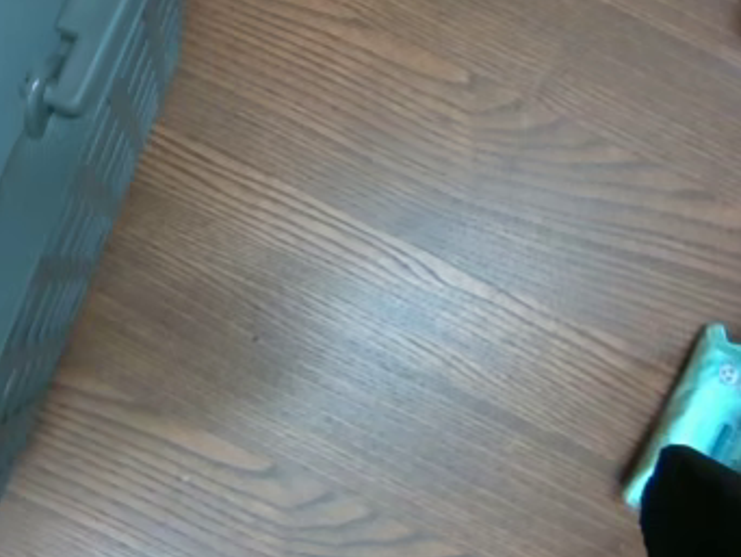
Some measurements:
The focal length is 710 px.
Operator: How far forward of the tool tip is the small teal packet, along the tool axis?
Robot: ~27.4 centimetres
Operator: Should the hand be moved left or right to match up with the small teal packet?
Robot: right
